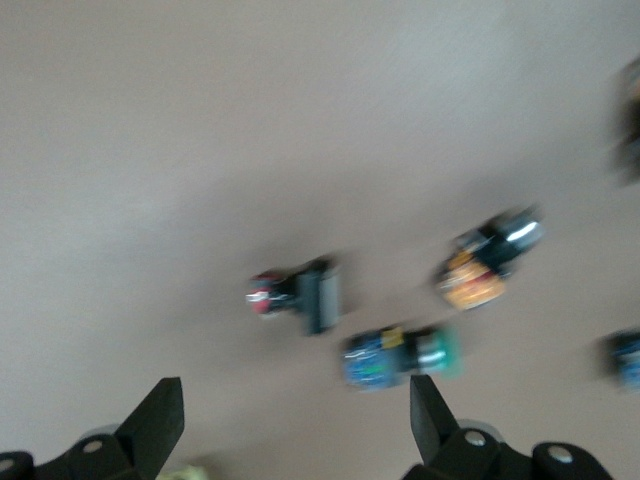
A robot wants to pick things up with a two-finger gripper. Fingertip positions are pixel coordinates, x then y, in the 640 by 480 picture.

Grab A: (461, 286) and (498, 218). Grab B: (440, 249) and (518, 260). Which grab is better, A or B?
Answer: B

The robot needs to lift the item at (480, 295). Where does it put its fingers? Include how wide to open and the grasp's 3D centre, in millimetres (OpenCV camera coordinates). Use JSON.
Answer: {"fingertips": [[446, 234], [511, 272]], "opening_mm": 56, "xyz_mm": [114, 9, 279]}

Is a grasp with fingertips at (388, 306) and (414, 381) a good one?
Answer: Yes

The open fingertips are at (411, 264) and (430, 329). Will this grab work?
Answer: No

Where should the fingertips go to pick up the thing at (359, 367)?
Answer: [[387, 318], [405, 378]]

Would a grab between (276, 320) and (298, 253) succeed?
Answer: Yes

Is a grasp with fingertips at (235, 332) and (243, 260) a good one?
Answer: No

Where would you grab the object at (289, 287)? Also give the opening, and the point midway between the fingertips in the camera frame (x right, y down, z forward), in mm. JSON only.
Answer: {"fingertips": [[288, 322], [301, 247]], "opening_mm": 62, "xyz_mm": [-21, 34, 295]}

